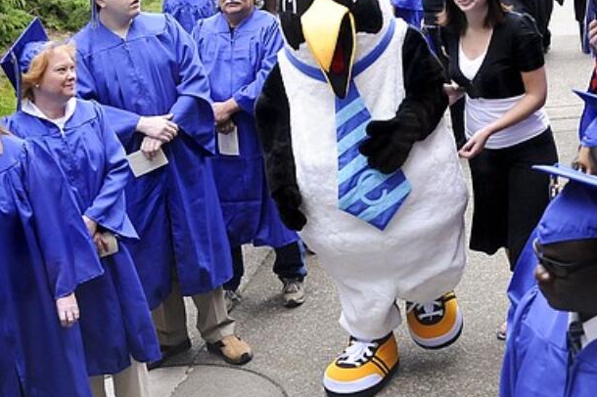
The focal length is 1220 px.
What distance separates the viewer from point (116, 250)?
5.25 m

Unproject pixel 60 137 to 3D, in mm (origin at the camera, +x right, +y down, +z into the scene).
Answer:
(-1023, -263, 5220)

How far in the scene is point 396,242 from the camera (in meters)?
5.52

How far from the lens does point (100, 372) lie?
5.27 metres

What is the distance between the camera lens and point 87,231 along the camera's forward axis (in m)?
4.93

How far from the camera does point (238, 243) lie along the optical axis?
23.2ft

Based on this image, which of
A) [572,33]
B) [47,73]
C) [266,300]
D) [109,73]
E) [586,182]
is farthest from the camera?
[572,33]

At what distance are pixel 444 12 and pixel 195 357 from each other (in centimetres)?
225

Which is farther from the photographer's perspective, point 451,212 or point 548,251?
point 451,212

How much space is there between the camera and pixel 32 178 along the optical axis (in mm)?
4711

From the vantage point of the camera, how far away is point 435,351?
20.5 ft

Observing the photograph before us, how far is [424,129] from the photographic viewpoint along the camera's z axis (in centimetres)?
543

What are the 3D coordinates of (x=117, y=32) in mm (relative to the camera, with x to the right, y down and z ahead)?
(-910, -836, 6105)

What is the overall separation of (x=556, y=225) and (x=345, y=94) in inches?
107

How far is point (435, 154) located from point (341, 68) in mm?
599

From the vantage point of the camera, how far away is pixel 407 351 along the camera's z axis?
20.6 ft

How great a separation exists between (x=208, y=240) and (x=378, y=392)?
1170 millimetres

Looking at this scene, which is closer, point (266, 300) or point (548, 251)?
point (548, 251)

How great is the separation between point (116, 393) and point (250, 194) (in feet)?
5.73

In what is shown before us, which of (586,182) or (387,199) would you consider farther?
(387,199)

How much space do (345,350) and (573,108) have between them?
4.73 m

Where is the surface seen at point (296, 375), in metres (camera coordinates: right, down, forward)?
(-0.01, 0.89, 6.16)

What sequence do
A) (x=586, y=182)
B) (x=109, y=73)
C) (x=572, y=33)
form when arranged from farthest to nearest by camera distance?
(x=572, y=33), (x=109, y=73), (x=586, y=182)
